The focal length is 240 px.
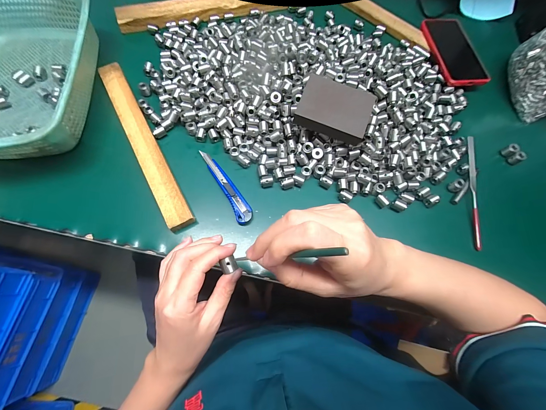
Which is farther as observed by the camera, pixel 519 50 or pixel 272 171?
pixel 519 50

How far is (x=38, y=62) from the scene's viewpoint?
1.362 ft

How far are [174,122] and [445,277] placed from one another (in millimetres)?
408

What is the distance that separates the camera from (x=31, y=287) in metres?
0.704

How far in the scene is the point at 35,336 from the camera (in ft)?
2.456

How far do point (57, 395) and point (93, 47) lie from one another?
114.3 cm

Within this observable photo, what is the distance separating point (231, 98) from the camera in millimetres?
382

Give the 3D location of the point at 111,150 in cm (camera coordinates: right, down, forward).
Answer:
(-26.6, -8.9, 39.2)

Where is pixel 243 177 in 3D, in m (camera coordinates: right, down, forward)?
(-0.045, -0.042, 0.365)

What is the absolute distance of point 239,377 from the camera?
226 millimetres

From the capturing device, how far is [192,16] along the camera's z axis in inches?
18.05

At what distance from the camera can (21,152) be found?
328mm

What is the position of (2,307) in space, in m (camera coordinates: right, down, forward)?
(-0.720, 0.271, 0.635)

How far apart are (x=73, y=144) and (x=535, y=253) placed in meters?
0.794

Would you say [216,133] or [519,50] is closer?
[216,133]

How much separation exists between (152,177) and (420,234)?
0.410 m

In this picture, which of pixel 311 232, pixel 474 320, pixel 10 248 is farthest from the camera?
pixel 10 248

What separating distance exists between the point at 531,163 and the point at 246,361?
599mm

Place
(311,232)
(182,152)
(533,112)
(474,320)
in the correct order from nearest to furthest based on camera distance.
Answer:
1. (311,232)
2. (474,320)
3. (182,152)
4. (533,112)

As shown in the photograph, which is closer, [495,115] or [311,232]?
[311,232]

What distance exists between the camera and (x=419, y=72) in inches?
16.72

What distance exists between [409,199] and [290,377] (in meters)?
0.282

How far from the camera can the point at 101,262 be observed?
3.339 feet
